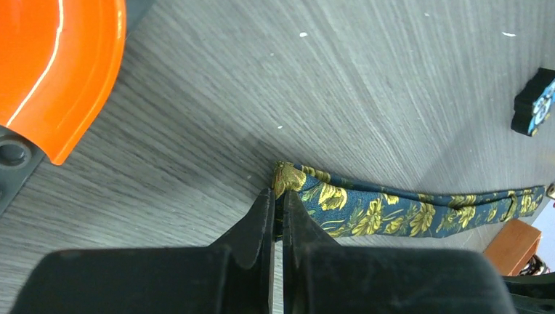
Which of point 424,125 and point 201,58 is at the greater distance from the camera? point 424,125
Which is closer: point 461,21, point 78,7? point 78,7
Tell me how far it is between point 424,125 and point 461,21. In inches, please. Best guess: 3.0 in.
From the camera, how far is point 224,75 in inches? That's 5.2 in.
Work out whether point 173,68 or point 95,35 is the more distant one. Point 173,68, I'd say.
